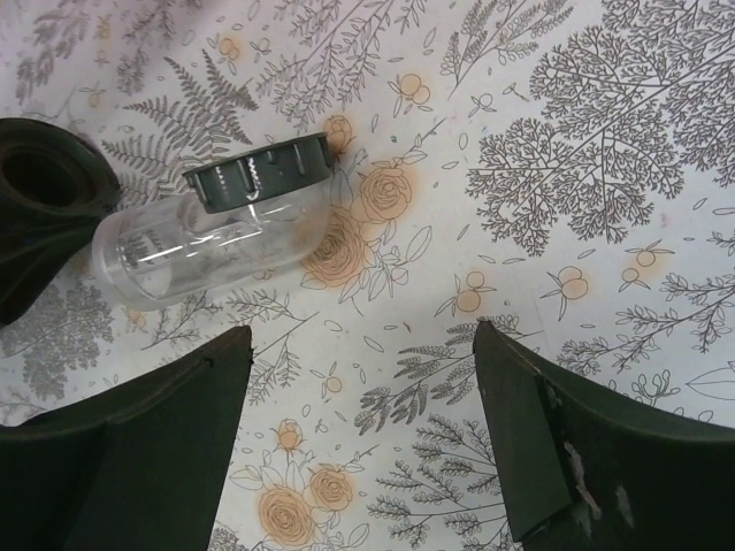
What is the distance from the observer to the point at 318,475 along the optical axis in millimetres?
264

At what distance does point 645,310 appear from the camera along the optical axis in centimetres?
19.1

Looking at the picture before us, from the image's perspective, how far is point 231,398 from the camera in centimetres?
13.1

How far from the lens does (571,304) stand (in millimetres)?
202

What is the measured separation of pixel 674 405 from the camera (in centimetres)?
19.2

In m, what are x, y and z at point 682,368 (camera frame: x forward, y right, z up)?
(0.189, 0.134, -0.040)

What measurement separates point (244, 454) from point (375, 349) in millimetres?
118

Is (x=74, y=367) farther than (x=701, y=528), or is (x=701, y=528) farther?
(x=74, y=367)

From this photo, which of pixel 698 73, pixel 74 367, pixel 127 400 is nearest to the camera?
pixel 127 400

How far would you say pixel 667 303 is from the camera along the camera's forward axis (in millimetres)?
188

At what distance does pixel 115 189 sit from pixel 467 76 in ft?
0.743

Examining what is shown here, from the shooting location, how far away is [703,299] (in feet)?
0.601

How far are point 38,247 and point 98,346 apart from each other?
9.4 centimetres

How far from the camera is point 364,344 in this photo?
0.242 m

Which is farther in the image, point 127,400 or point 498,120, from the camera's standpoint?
point 498,120

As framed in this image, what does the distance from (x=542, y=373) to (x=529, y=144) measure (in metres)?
0.130

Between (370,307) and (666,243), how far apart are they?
5.36 inches

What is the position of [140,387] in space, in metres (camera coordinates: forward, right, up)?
(0.093, -0.047, -0.023)

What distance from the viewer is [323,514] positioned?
0.872 ft

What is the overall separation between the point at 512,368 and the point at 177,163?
9.27 inches

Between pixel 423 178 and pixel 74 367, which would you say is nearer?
pixel 423 178

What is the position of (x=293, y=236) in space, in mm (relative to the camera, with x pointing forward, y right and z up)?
(215, -35, 18)

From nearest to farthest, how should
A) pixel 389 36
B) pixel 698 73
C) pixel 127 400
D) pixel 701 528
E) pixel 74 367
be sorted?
1. pixel 701 528
2. pixel 127 400
3. pixel 698 73
4. pixel 389 36
5. pixel 74 367
